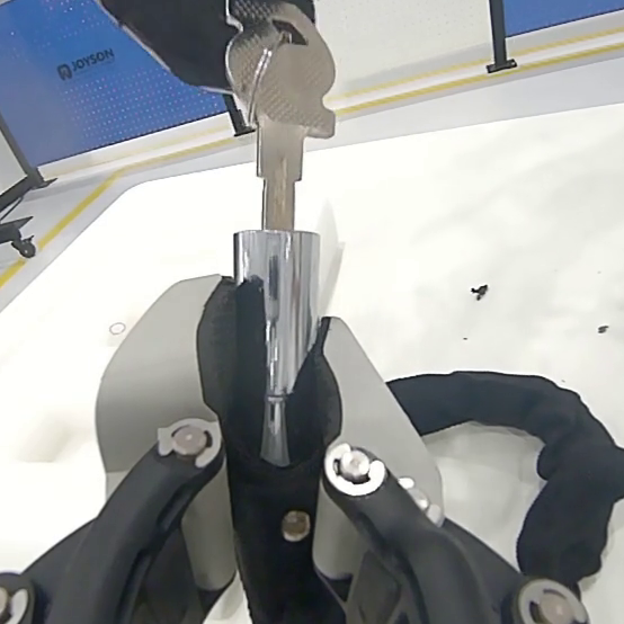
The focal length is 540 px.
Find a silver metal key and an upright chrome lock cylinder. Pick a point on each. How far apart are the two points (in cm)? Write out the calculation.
Silver metal key: at (283, 87), depth ~ 11.9 cm
Upright chrome lock cylinder: at (275, 311), depth ~ 10.7 cm
Gap across the image ~ 5.0 cm
Depth gap = 11.9 - 10.7 = 1.2 cm
Distance = sqrt(gap across the image**2 + depth gap**2) = sqrt(5.0**2 + 1.2**2) = 5.1 cm
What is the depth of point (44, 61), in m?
3.16
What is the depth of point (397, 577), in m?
0.07
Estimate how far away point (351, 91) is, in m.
2.98
